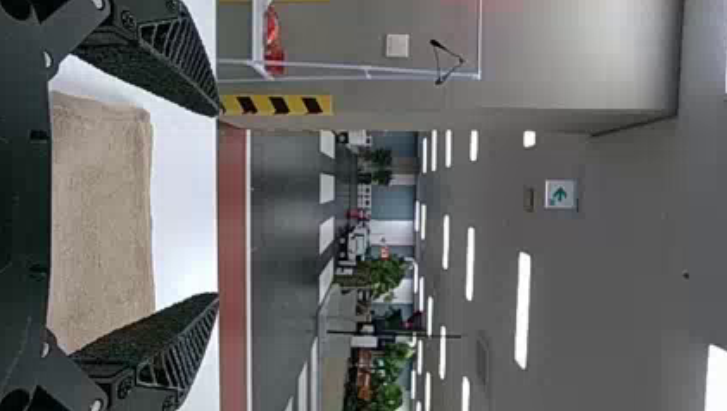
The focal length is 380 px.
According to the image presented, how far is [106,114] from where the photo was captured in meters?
0.37

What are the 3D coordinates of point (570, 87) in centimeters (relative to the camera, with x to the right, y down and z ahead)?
(113.2, -64.7, 202.2)

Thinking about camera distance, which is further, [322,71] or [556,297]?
[556,297]

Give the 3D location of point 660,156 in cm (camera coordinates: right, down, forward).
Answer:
(171.2, -28.4, 212.7)

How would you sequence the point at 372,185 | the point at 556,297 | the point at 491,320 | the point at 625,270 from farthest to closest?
the point at 372,185, the point at 491,320, the point at 556,297, the point at 625,270

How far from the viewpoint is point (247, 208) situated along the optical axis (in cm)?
311.3

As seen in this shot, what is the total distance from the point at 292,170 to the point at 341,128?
2.06m

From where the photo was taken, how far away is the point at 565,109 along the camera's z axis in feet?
6.69

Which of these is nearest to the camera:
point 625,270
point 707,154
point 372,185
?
point 707,154

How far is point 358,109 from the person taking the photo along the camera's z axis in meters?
2.12

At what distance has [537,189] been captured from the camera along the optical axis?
3.79m

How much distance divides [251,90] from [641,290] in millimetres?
2632

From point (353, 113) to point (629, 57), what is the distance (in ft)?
5.03

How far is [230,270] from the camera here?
9.176 ft

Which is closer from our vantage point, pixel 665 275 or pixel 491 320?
pixel 665 275

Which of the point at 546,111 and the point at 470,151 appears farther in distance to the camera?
the point at 470,151

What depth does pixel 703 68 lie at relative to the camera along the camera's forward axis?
185.3cm

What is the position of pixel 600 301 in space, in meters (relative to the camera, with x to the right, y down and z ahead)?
(1.727, 0.700, 2.705)

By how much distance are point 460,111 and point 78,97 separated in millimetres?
2005

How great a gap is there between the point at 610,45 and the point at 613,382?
2181 mm

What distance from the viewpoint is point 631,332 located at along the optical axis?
2370 millimetres

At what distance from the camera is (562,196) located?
2.98 m

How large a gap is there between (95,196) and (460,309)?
7.57m
